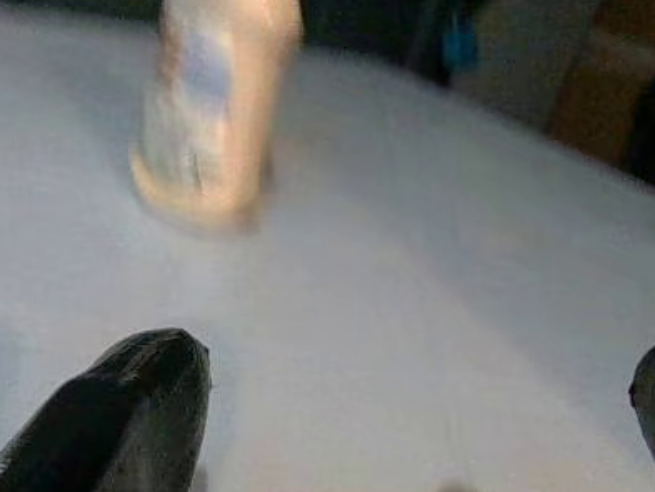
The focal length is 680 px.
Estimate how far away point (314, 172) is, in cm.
39.7
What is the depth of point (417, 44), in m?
0.915
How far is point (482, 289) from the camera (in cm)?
32.5
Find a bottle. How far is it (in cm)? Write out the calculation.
Pixel: (232, 14)
Endpoints: (160, 59), (280, 80)
Size in the image = sqrt((280 - 160)**2 + (80 - 59)**2) = 122 px
Real size ~ 4.7 cm
Depth = focal length * real size / size in the image = 680 * 4.7 / 122 = 26.2 cm
